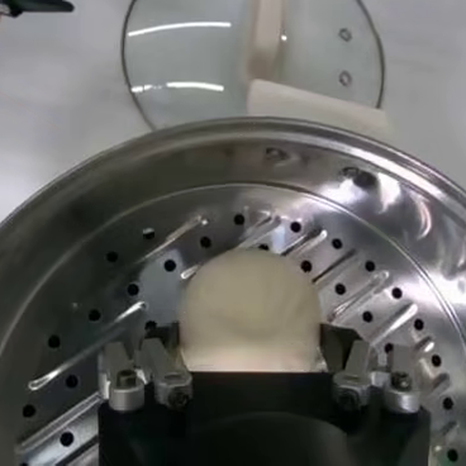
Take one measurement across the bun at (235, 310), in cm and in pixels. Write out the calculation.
Physical size ≈ 8.0 cm
Edges: (179, 310), (319, 310)
Apparent size = 319 - 179 = 140 px
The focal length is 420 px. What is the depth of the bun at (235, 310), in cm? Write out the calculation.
Distance from the camera = focal length * physical size / apparent size = 420 * 8.0 / 140 = 24.0 cm
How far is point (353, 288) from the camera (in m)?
0.252
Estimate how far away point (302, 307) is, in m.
0.230
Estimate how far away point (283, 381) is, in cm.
15.7
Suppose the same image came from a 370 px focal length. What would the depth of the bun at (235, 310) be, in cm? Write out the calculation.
Distance from the camera = focal length * physical size / apparent size = 370 * 8.0 / 140 = 21.1 cm
